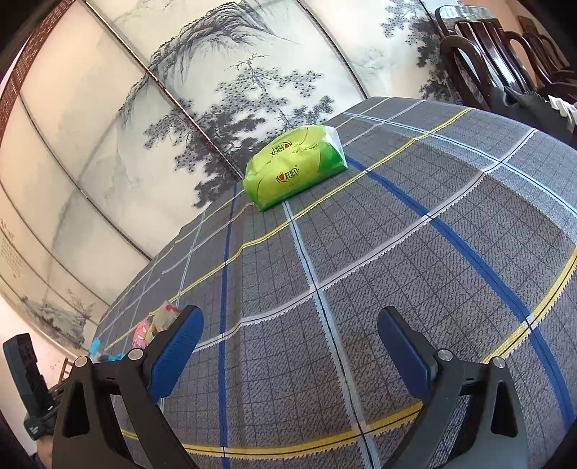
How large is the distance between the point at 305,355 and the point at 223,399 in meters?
0.08

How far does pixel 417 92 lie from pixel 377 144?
0.65 m

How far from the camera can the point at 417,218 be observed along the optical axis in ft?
0.49

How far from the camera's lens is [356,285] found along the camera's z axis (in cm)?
14.8

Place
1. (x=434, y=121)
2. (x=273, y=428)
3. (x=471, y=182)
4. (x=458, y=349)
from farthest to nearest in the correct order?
(x=434, y=121) → (x=471, y=182) → (x=273, y=428) → (x=458, y=349)

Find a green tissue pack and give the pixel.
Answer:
(296, 169)

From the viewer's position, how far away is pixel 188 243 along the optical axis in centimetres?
44.3

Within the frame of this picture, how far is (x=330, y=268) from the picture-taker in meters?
0.17

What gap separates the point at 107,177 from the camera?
1.779 ft

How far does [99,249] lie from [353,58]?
119.9 cm

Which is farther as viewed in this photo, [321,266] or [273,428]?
[321,266]

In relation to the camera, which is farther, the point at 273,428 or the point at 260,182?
the point at 260,182

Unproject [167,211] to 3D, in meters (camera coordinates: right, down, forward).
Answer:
(-0.412, -0.110, 0.664)

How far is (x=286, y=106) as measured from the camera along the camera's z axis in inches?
22.17

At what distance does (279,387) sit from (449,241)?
150mm

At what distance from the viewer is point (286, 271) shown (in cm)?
20.1

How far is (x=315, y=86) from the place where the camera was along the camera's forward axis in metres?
0.55

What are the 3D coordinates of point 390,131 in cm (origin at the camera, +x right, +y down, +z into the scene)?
(14.3, -16.0, 26.4)
